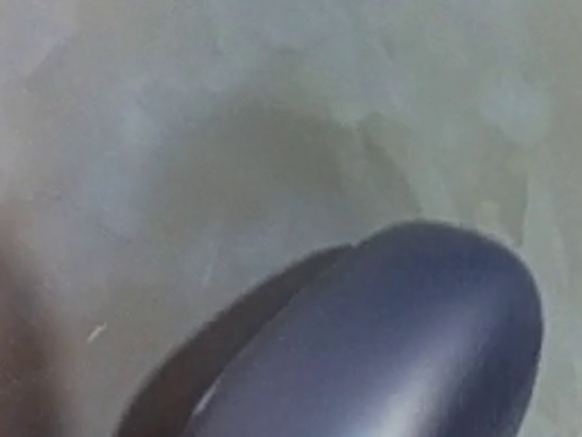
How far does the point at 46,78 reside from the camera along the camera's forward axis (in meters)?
0.104

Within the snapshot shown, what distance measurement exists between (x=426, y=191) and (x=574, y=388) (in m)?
0.051

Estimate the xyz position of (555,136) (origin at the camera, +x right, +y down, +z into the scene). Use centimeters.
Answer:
(5.2, -1.6, 14.6)

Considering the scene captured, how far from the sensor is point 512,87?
0.463 feet

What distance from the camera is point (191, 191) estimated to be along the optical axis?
11.2cm

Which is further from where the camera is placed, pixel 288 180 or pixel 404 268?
pixel 288 180

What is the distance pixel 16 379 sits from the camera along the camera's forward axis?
0.326 ft

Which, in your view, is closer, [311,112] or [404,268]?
[404,268]

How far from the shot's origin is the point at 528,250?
14.0 cm

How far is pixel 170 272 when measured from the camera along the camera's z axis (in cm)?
11.0

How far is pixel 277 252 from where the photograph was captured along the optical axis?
0.386 ft

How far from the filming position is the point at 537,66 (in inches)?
5.70

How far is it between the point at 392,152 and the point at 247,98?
1.07 inches

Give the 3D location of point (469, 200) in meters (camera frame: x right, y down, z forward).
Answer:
(0.032, -0.003, 0.134)

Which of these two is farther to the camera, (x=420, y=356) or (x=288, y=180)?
(x=288, y=180)

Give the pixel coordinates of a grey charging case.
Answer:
(363, 433)

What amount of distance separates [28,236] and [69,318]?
1.2cm
